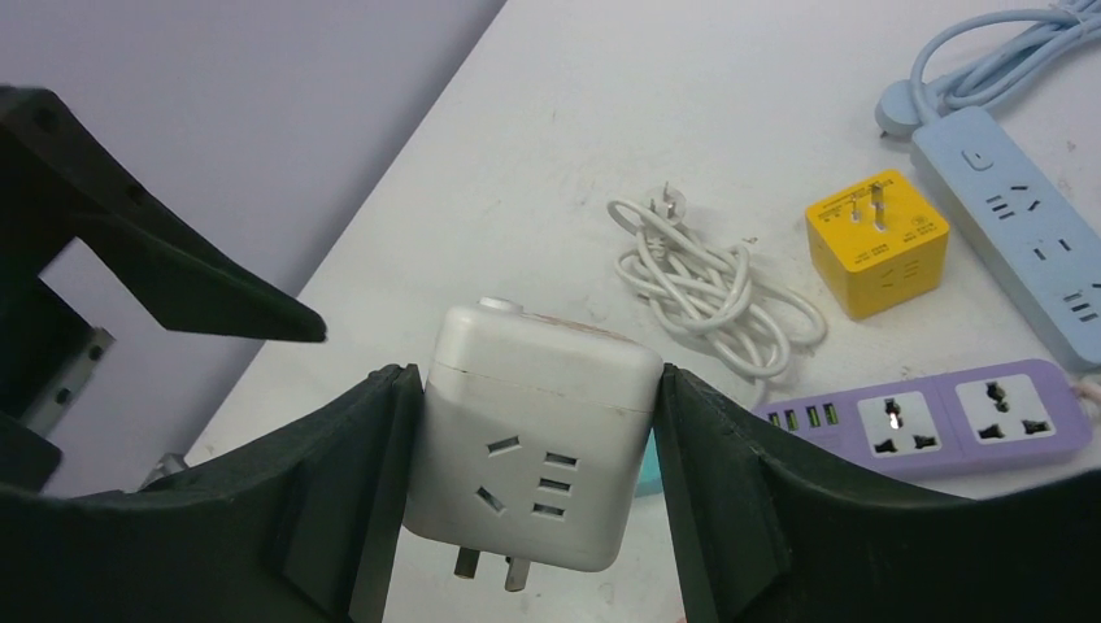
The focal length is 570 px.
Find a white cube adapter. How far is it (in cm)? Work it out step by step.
Position in the image: (540, 392)
Endpoints: (421, 423), (637, 476)
Size in the image = sqrt((637 - 421)^2 + (476 - 423)^2) = 222 px
Physical size: about 5.4 cm
Distance = focal length * physical size / size in the image = 570 * 5.4 / 222 = 13.9 cm
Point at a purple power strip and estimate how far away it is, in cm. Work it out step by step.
Position in the image: (1006, 435)
Endpoints: (916, 379), (932, 475)
Size in the image = sqrt((932 - 916)^2 + (475 - 379)^2) = 97 px
Physical size: about 5.2 cm
Distance = focal length * physical size / size in the image = 570 * 5.2 / 97 = 30.6 cm
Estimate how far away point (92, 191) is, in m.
0.189
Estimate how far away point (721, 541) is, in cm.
9.4
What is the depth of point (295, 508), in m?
0.075
